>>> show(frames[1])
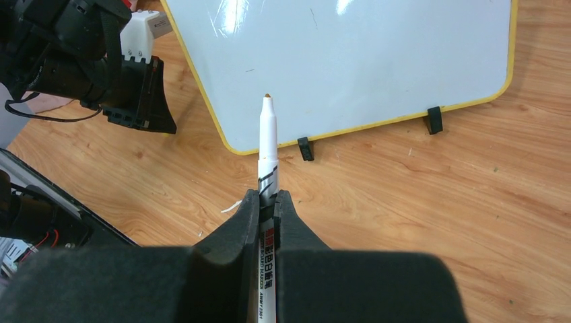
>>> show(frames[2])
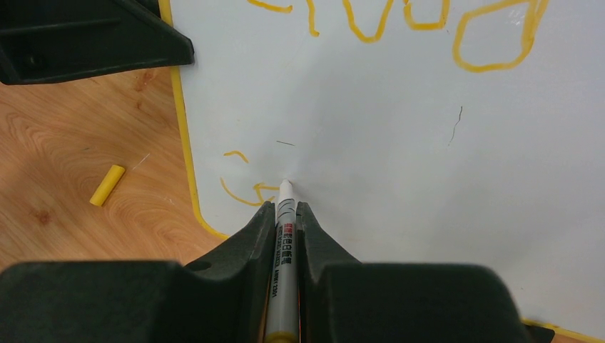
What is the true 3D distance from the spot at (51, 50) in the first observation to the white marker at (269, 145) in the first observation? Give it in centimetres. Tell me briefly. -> roughly 27.3 cm
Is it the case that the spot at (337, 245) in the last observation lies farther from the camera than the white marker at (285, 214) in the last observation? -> nope
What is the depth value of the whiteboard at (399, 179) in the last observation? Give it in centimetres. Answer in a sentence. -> I'd estimate 17.7 cm.
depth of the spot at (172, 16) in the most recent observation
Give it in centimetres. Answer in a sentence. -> It's about 15.6 cm away.
